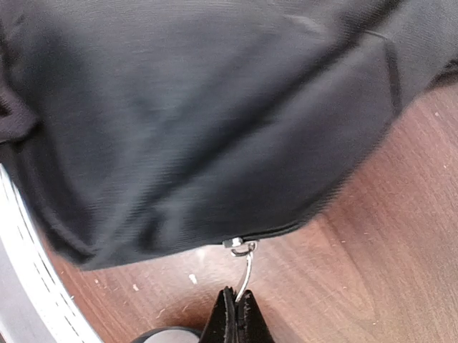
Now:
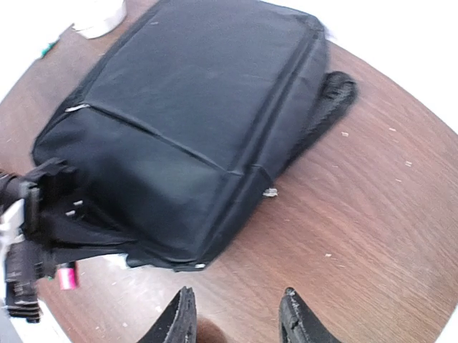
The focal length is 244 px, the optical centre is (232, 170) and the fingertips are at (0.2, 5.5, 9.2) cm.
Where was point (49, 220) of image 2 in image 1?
out of view
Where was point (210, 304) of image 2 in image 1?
[285, 289]
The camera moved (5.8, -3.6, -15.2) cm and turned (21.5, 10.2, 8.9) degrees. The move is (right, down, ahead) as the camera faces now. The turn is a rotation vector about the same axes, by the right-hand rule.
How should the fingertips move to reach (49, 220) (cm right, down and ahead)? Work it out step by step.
Match in image 1: out of view, so can't triangulate
Depth by eye ~ 15.1 cm
Right of the camera ~ -14.4 cm
Down from the camera ~ 4.0 cm
Offset = (right, down, depth) - fingertips = (-14.4, 4.0, 15.1) - (0.2, 5.5, 9.2) = (-14.6, -1.5, 5.9) cm
Between the fingers? no
